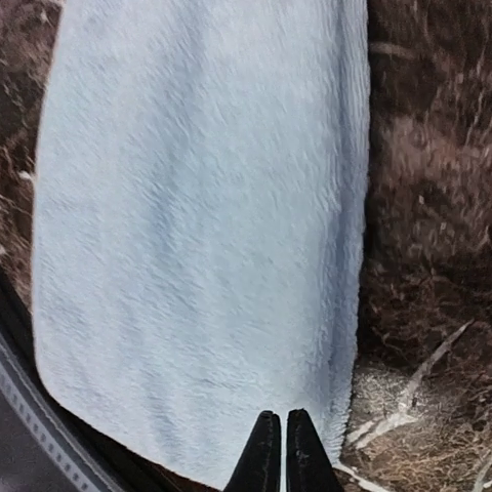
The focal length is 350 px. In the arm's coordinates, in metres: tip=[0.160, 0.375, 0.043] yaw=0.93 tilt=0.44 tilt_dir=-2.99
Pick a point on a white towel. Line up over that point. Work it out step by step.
White towel: pixel (203, 156)
Going straight down, the gripper lands at: (309, 378)
Error right in the picture: about -0.042 m
Error up in the picture: about 0.080 m
Picture right, in the arm's axes = (cos(yaw), sin(yaw)) = (cos(0.93), sin(0.93)) = (0.598, 0.802)
Picture up, in the arm's axes = (-sin(yaw), cos(yaw)) = (-0.802, 0.598)
Move = error right * picture right + error up * picture up = -0.042 * (0.598, 0.802) + 0.080 * (-0.802, 0.598) = (-0.089, 0.014) m
Target = tip + move = (0.160, 0.375) + (-0.089, 0.014) = (0.071, 0.389) m
Distance to move = sqrt((-0.089)^2 + 0.014^2) = 0.090 m
Lined up already (within 0.02 m)? 0.090 >= 0.02, so no
